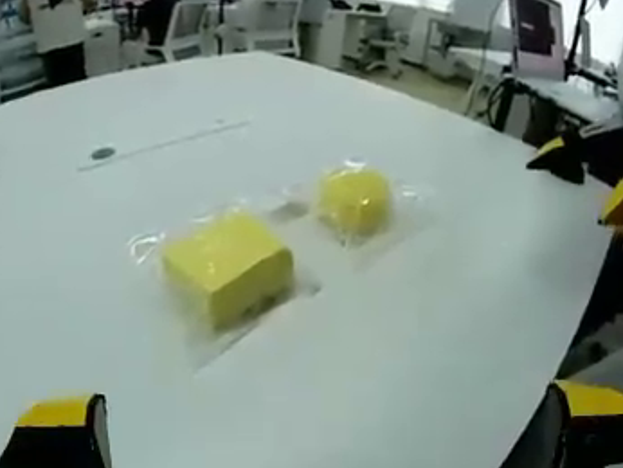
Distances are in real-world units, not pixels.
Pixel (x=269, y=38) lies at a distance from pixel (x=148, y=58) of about 103 centimeters.
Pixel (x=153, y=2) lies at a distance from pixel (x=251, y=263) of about 287 centimeters.
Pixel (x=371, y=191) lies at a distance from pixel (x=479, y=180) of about 23 centimeters.
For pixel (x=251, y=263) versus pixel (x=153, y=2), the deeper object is pixel (x=153, y=2).
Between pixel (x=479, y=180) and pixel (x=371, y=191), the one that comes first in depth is pixel (x=371, y=191).
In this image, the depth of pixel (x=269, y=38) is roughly 289 centimeters.
